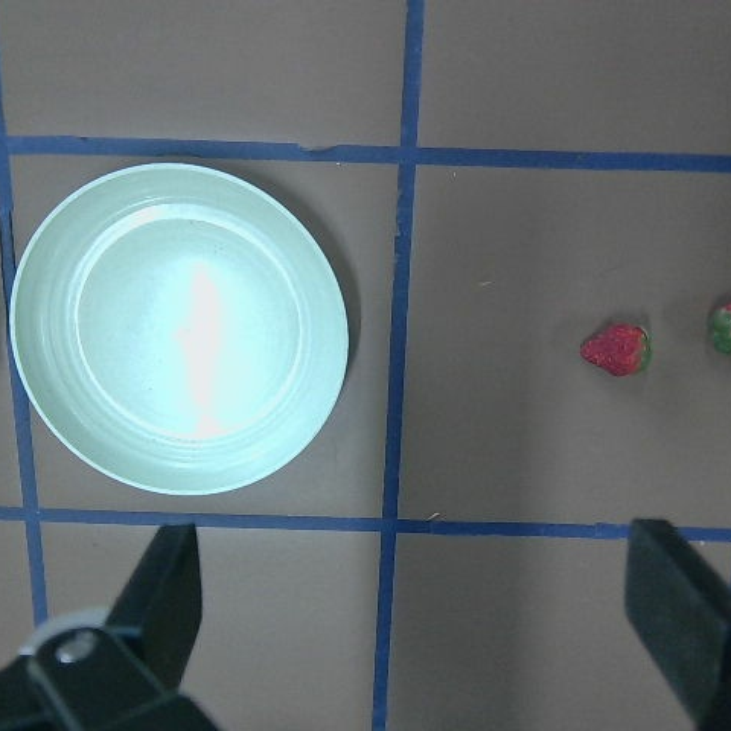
> Is the gripper currently to the right of the strawberry at (617, 349), so that it must move left? Yes or no?
No
> How far does the camera sit from the strawberry at (617, 349)? Give it in metres. A rough figure will do.
Around 0.41 metres
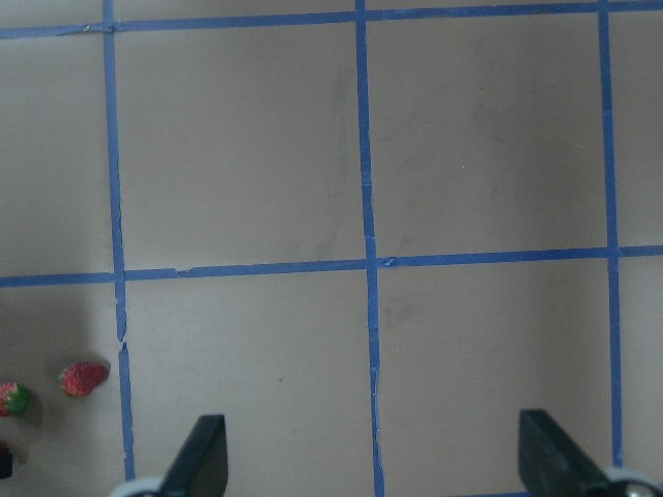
> Is the gripper currently to the right of the strawberry at (81, 377), so that it must move left? Yes or no?
Yes
> How far does the camera sit from the strawberry at (81, 377)? Give it in metres. A rough figure will do.
Around 0.44 metres
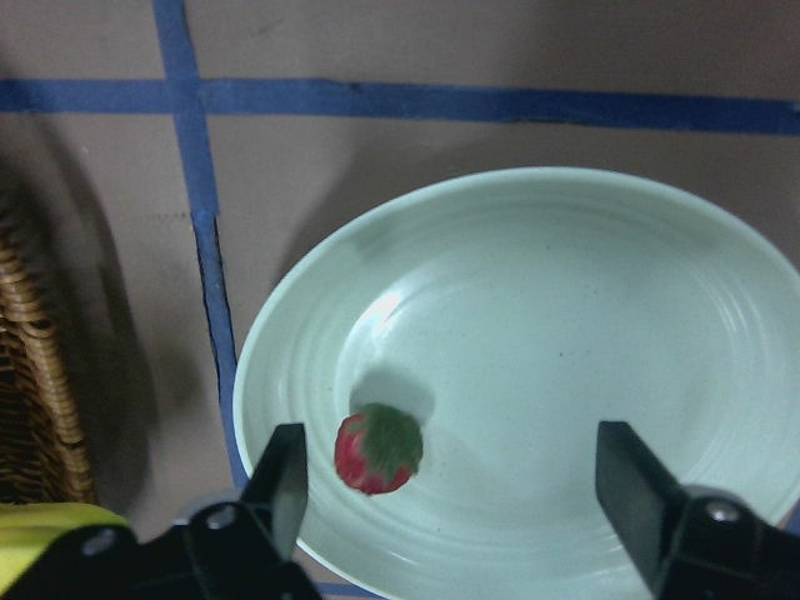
> Is the gripper currently to the right of the strawberry at (379, 440), so that it must move left? Yes or no?
Yes
> How far does the camera sit from the strawberry at (379, 440)? Give it in metres. A rough figure will do.
Around 0.21 metres
